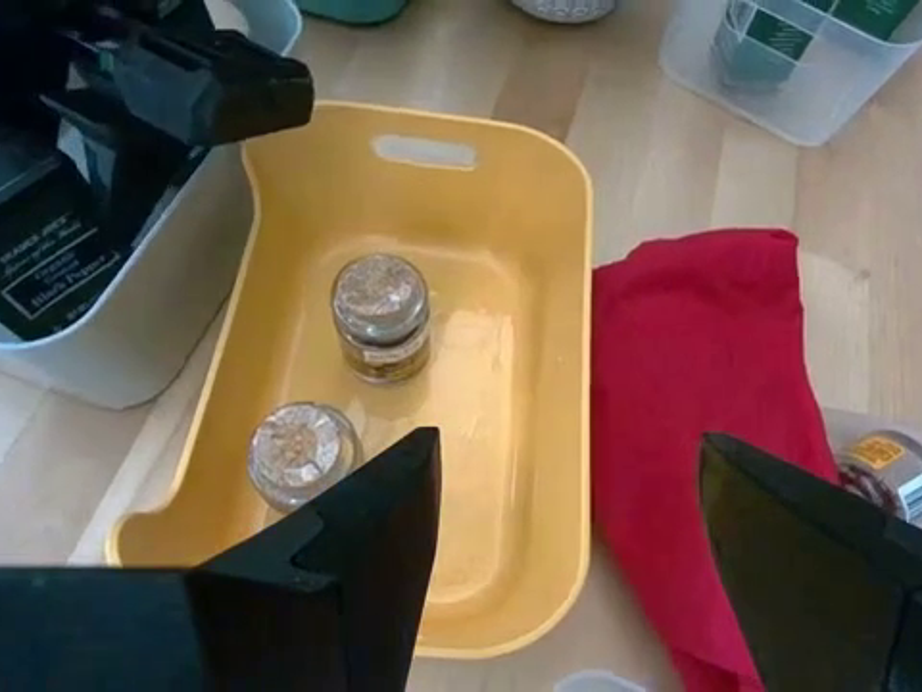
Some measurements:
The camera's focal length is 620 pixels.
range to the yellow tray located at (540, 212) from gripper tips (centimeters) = 19.4
